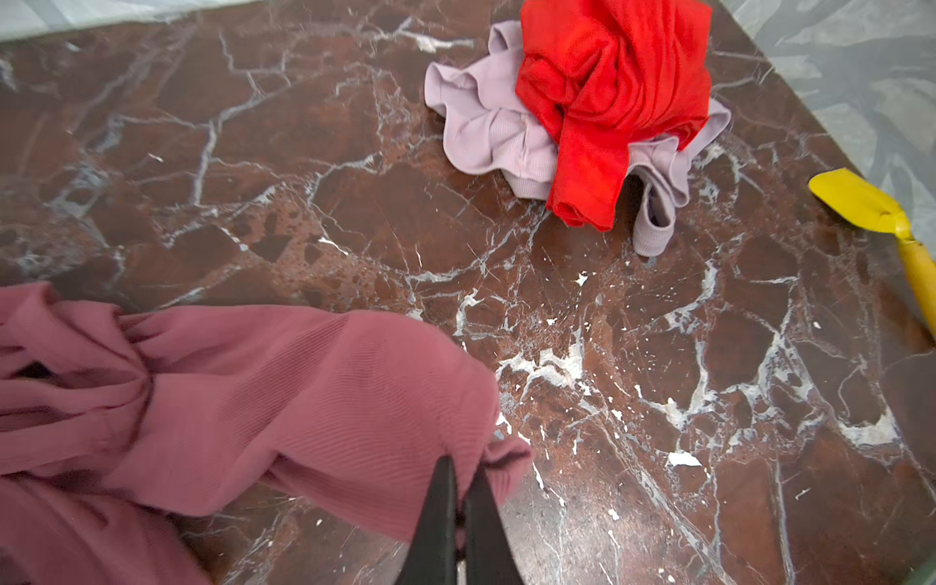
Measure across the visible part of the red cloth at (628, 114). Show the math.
Real size: about 15.2 cm
Edge pixels: (534, 114), (706, 115)
Apparent size = sqrt((706 - 534)^2 + (115 - 114)^2) = 172 px
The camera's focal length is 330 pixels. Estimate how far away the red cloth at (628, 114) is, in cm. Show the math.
Depth = focal length * real size / apparent size = 330 * 15.2 / 172 = 29.2 cm
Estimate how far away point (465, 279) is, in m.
0.286
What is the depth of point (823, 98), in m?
0.430
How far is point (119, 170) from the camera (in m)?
0.273
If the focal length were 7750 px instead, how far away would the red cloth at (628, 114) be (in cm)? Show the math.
Depth = focal length * real size / apparent size = 7750 * 15.2 / 172 = 684.9 cm
